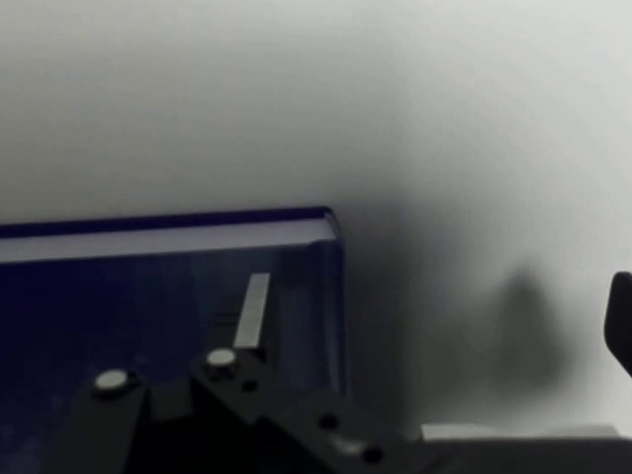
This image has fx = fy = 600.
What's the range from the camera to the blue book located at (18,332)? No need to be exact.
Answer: 169mm
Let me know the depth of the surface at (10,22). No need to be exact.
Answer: 176mm
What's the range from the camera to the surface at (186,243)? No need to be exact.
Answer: 171mm
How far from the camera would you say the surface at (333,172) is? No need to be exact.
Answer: 191mm
